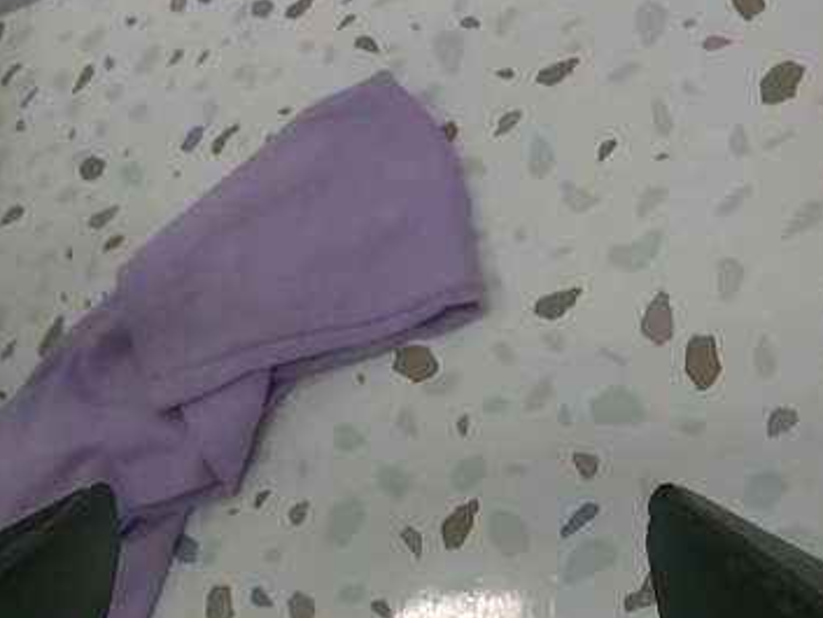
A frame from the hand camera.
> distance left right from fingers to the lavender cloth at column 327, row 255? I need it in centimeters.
left by 2.5 cm
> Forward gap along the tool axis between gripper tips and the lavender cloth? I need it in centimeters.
21.1 cm
